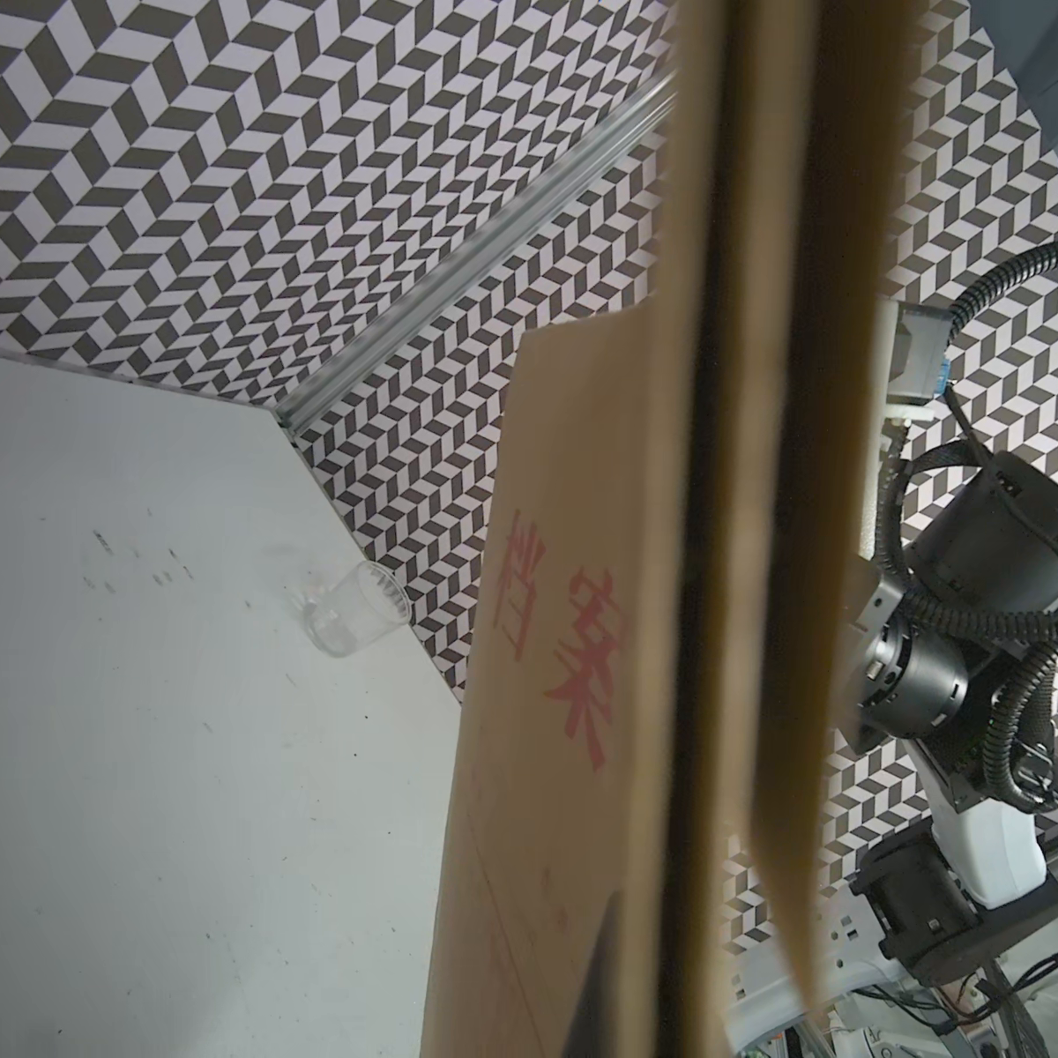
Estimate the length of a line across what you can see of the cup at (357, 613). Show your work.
Real size ≈ 6.6 cm
Edges: (340, 582), (373, 641)
Size in pixels = sqrt((373 - 340)^2 + (641 - 582)^2) = 68 px
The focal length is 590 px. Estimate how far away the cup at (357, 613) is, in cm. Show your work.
Distance from the camera = focal length * real size / size in pixels = 590 * 6.6 / 68 = 57.3 cm
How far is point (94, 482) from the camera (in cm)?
47.8
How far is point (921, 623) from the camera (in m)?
0.25
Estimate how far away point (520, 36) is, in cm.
52.5
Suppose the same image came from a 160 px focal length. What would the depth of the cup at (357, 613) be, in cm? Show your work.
Distance from the camera = focal length * real size / size in pixels = 160 * 6.6 / 68 = 15.5 cm
